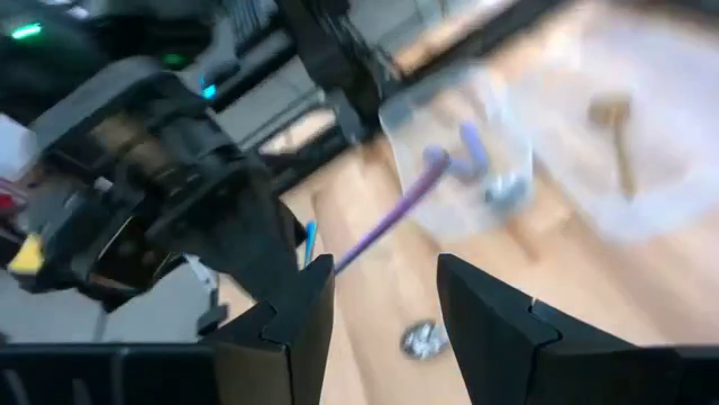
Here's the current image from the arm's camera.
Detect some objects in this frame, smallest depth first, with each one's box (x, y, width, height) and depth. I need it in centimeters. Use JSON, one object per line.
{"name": "clear plastic container", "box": [507, 6, 212, 235], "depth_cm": 34.9}
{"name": "silver metal object", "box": [400, 320, 49, 40], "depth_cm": 37.0}
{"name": "silver metal object", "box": [484, 174, 45, 36], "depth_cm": 41.6}
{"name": "wooden mallet", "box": [589, 94, 48, 106], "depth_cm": 41.6}
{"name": "purple plastic object", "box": [422, 122, 67, 62], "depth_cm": 46.9}
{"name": "clear plastic container", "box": [380, 63, 153, 178], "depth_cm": 57.8}

